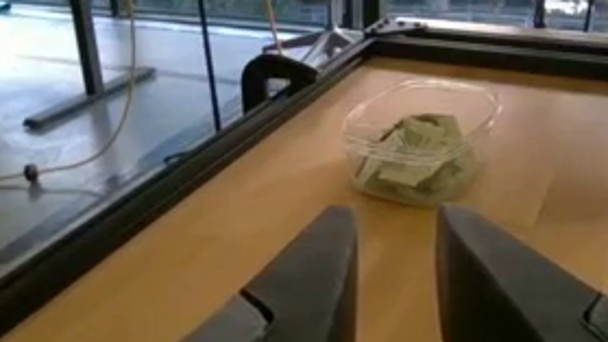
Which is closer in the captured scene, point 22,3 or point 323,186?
point 323,186

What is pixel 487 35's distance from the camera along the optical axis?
0.798 metres

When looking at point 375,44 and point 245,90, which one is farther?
point 375,44

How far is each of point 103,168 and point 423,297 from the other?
6.763ft

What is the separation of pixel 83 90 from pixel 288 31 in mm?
964

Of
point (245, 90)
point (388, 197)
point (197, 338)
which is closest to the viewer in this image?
point (197, 338)

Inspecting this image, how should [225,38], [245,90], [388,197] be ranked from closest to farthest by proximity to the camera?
1. [388,197]
2. [245,90]
3. [225,38]

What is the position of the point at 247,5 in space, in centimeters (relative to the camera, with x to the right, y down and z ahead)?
(-27.5, -80.6, 338.3)

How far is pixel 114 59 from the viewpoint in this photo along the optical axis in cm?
327.2

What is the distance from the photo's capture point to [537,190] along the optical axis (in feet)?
1.690

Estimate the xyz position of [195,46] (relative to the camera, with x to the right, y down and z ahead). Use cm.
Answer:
(-54.3, -62.3, 349.8)

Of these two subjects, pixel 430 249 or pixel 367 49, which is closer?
pixel 430 249

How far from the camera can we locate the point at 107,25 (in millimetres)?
3659

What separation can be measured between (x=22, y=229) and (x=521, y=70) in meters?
1.626

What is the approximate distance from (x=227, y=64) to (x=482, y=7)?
1.152 m

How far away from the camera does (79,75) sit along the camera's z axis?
319.5 cm

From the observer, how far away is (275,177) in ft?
1.802

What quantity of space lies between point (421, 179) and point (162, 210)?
7.24 inches

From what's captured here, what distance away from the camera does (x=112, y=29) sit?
361.0 cm

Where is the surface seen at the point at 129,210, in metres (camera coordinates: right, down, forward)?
(-0.119, 0.026, 0.487)

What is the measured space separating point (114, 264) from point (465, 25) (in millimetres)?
552

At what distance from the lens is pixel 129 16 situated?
11.172 feet

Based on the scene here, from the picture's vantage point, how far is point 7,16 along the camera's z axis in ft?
13.580
